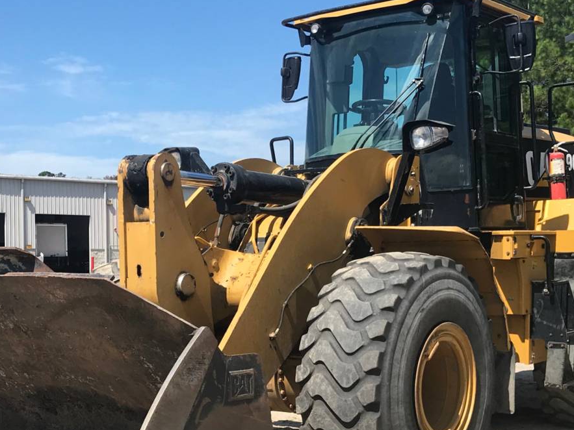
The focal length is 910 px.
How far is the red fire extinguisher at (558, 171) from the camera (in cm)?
716.0
